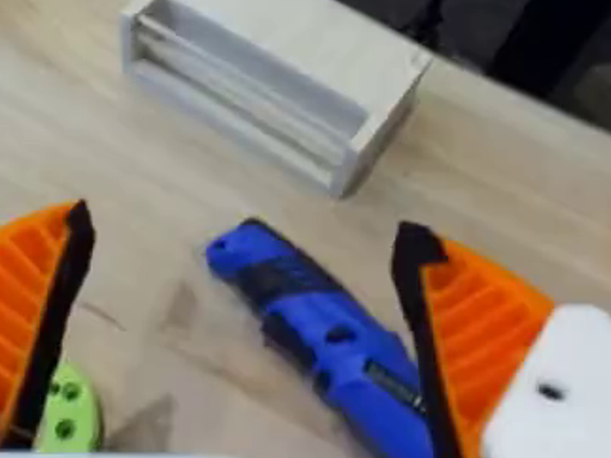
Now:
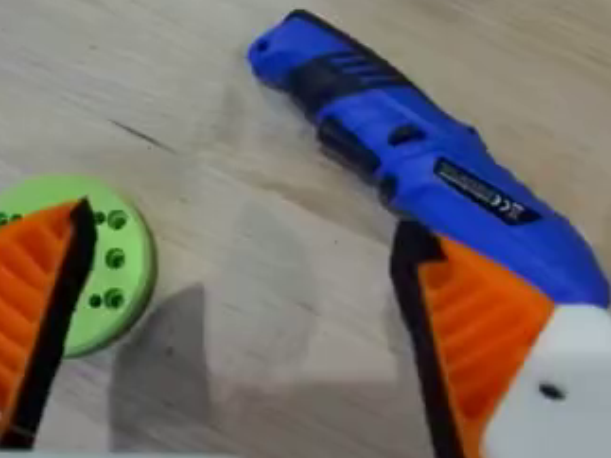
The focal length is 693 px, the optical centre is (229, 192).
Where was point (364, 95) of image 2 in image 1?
[305, 297]
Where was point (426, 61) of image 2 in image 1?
[359, 272]
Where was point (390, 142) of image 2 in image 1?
[326, 341]
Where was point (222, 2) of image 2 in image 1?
[186, 204]
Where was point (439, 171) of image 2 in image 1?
[368, 370]
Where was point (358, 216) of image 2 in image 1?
[294, 408]
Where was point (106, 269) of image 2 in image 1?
[56, 441]
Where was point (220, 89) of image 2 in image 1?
[177, 279]
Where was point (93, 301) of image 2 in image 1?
out of view
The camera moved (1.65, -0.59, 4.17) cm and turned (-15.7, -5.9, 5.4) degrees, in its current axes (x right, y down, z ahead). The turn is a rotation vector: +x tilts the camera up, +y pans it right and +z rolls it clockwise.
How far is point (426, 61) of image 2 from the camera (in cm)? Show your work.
Same point in image 1: (359, 272)
Lens distortion: small
Corrected for the turn = (359, 272) rotated by (15.7, 5.9, -5.4) degrees = (435, 64)
Disparity in x = 435 − 426 = 9 px, too small to triangulate
Depth by eye ≈ 37.6 cm
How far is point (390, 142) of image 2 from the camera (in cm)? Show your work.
Same point in image 1: (326, 341)
Lens distortion: small
Corrected for the turn = (326, 341) rotated by (15.7, 5.9, -5.4) degrees = (403, 137)
Disparity in x = 403 − 390 = 13 px
Pixels from centre = 403 − 229 = 174 px
Depth = (focal length × move right − pixels from centre × move ahead) / disparity = (693 × 1.65 − 174 × 4.17) / 13 = (1143.45 − 725.58) / 13 = 417.87 / 13 = 32.1 cm
